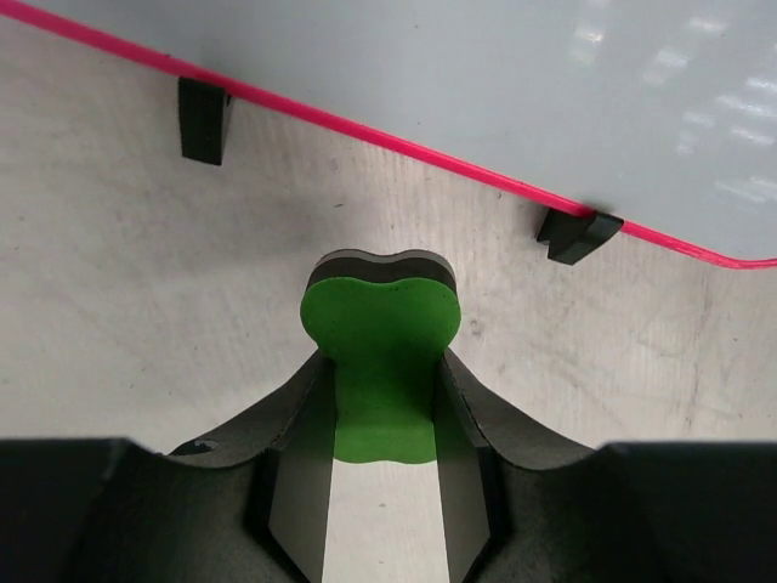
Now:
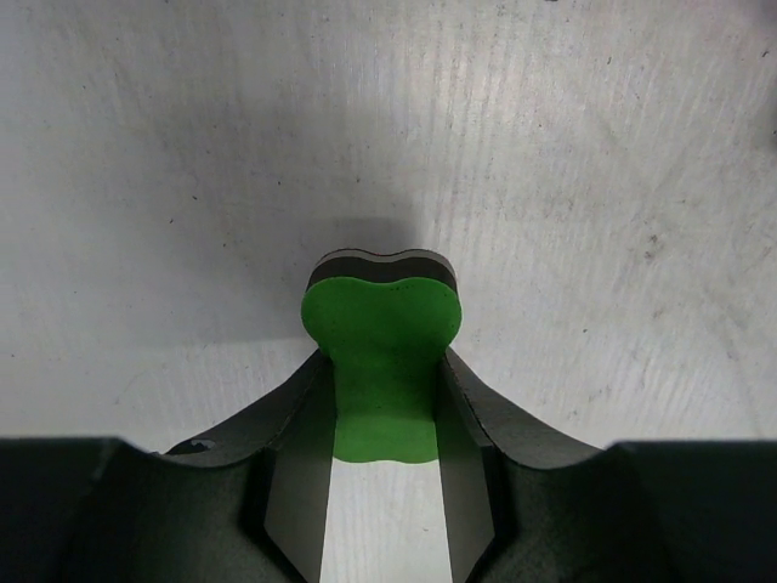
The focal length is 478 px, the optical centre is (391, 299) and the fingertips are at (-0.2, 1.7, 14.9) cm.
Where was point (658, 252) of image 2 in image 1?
[482, 329]
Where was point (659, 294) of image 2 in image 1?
[497, 356]
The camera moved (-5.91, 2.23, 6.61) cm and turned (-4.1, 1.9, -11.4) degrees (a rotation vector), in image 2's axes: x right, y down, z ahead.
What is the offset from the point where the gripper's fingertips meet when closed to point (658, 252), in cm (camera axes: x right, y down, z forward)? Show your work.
In image 1: (482, 329)
Lens distortion: small
Without the rotation = (482, 329) rotated by (4.1, -1.9, 11.4) degrees = (461, 311)
Parallax in x = 461 - 658 = -197 px
Pixels from centre = 461 - 391 = 70 px
Depth = (focal length * move right - pixels from centre * move ahead) / parallax = (478 * (-5.91) - 70 * 6.61) / (-197) = (-2824.98 - 462.7) / (-197) = -3287.68 / (-197) = 16.7 cm
Right of the camera = (x - centre x) * depth / focal length = (658 - 391) * 16.7 / 478 = 9.3 cm
Down from the camera = (y - centre y) * depth / focal length = (252 - 299) * 16.7 / 478 = -1.6 cm
Offset = (right, down, depth) - fingertips = (9.3, -1.6, 16.7) - (-0.2, 1.7, 14.9) = (9.5, -3.3, 1.8) cm
Between the fingers? no
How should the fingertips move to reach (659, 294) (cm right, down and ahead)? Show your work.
In image 1: (497, 356)
Lens distortion: small
Without the rotation = (497, 356) rotated by (4.1, -1.9, 11.4) degrees = (470, 339)
Parallax in x = 470 - 659 = -189 px
Pixels from centre = 470 - 391 = 79 px
Depth = (focal length * move right - pixels from centre * move ahead) / parallax = (478 * (-5.91) - 79 * 6.61) / (-189) = (-2824.98 - 522.19) / (-189) = -3347.17 / (-189) = 17.7 cm
Right of the camera = (x - centre x) * depth / focal length = (659 - 391) * 17.7 / 478 = 9.9 cm
Down from the camera = (y - centre y) * depth / focal length = (294 - 299) * 17.7 / 478 = -0.2 cm
Offset = (right, down, depth) - fingertips = (9.9, -0.2, 17.7) - (-0.2, 1.7, 14.9) = (10.1, -1.9, 2.8) cm
Between the fingers? no
